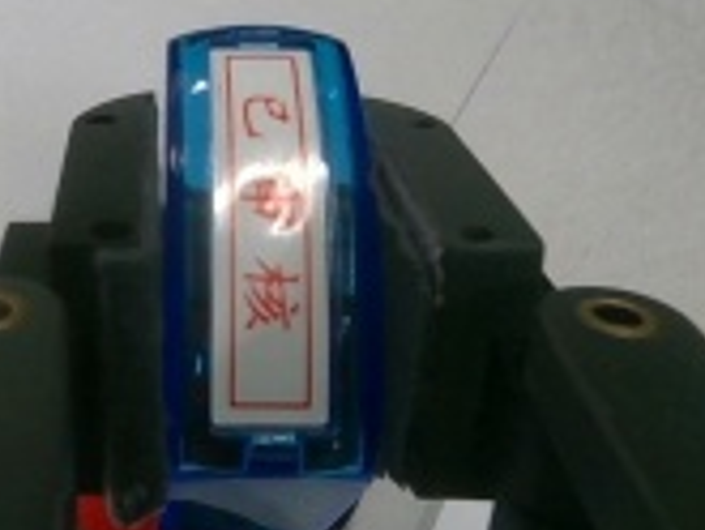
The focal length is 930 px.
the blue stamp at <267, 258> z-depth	96 mm
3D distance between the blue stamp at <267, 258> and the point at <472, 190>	22 mm
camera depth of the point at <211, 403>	95 mm
